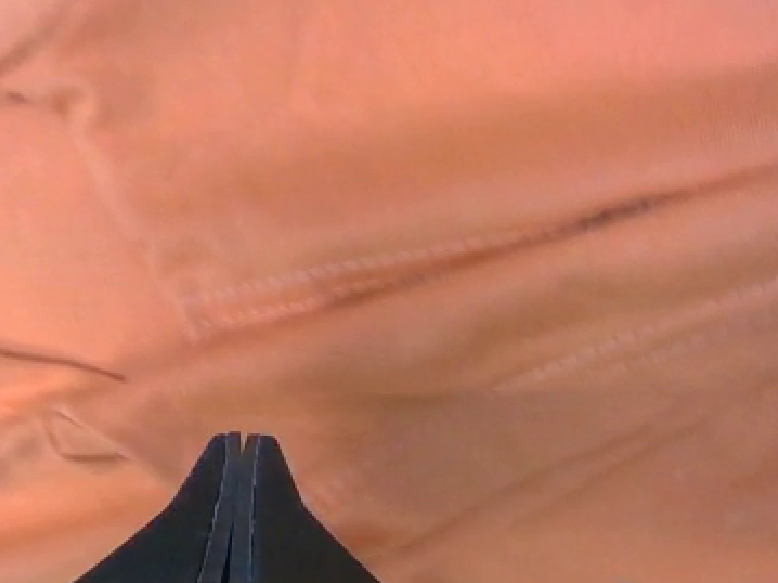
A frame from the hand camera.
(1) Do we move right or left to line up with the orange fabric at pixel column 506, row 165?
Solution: right
